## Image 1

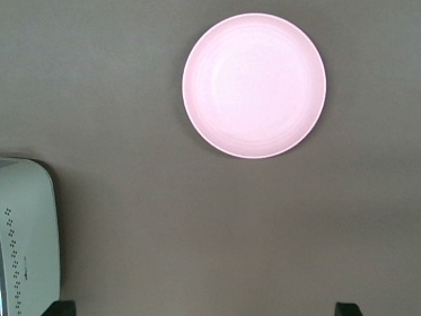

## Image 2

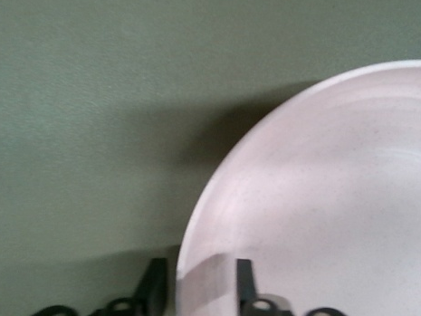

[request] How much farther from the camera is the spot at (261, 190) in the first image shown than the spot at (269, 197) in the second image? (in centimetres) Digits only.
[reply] 49.9
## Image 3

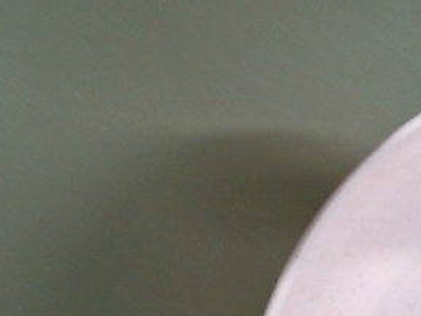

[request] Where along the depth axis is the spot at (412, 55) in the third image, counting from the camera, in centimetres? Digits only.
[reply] 29.8
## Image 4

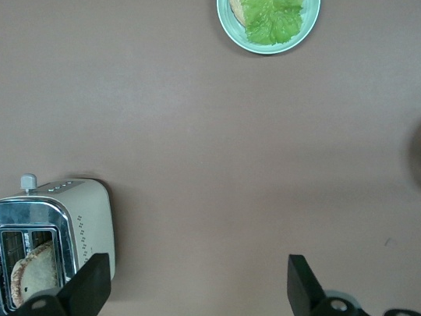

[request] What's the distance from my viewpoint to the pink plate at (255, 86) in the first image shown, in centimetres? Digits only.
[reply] 63.0
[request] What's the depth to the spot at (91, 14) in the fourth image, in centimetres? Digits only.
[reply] 62.7
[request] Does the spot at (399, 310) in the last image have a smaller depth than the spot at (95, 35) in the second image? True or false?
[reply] true
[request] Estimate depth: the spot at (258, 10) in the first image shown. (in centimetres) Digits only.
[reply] 62.1
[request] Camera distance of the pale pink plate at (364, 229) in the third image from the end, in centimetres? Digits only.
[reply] 16.4
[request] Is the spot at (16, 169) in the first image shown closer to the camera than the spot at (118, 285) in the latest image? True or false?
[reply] true
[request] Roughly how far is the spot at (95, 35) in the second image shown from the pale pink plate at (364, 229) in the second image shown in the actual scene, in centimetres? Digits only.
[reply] 15.4
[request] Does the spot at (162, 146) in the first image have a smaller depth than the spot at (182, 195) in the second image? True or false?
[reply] false
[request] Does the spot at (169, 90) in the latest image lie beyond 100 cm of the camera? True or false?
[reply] false
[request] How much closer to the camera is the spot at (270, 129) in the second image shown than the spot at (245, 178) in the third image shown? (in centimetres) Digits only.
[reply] 14.4
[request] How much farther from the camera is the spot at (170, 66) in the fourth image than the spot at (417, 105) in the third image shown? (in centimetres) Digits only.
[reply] 33.1
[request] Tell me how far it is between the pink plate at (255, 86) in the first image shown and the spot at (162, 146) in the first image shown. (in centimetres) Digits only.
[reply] 16.4
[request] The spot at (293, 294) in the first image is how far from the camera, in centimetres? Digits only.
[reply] 67.6
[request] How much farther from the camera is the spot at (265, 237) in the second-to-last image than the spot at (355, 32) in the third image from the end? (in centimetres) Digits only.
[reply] 12.7
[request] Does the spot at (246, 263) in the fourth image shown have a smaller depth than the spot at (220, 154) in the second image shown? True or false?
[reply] false
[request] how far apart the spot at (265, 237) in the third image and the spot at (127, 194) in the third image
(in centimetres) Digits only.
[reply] 6.8
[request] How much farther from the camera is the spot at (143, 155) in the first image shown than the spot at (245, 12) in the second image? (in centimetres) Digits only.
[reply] 49.7
